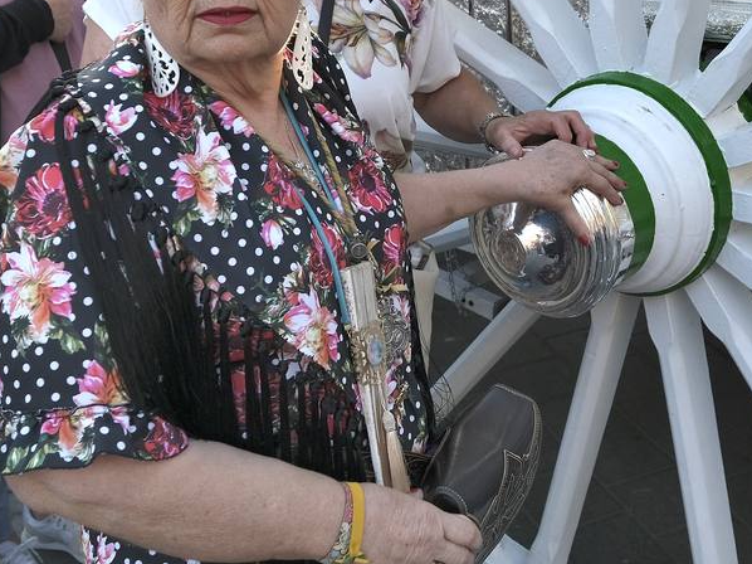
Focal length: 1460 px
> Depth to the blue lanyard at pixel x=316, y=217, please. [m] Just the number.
1.31
